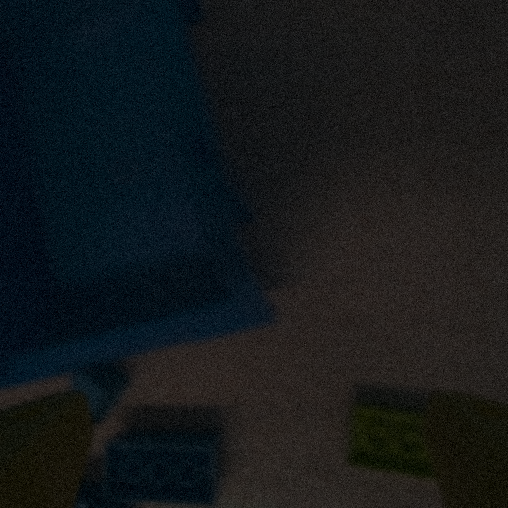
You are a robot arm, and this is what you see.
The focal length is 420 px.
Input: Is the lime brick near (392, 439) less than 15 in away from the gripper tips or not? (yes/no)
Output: Yes.
